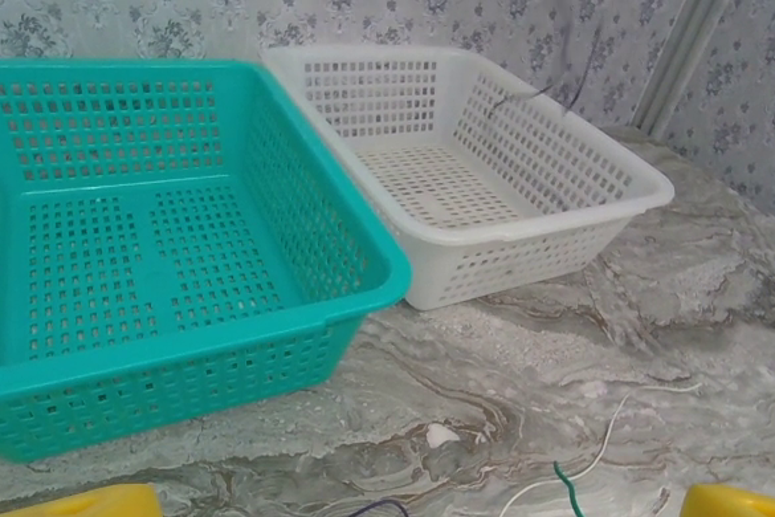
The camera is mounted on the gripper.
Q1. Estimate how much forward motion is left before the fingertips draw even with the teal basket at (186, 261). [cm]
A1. 32.7

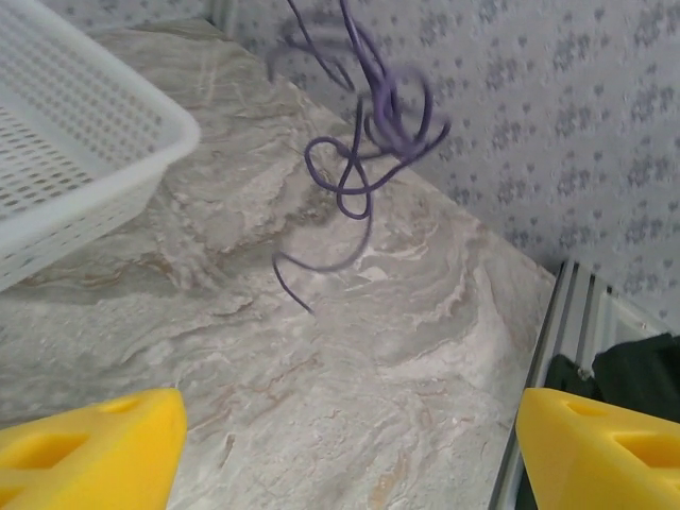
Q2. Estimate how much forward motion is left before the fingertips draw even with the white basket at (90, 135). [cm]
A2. 33.6

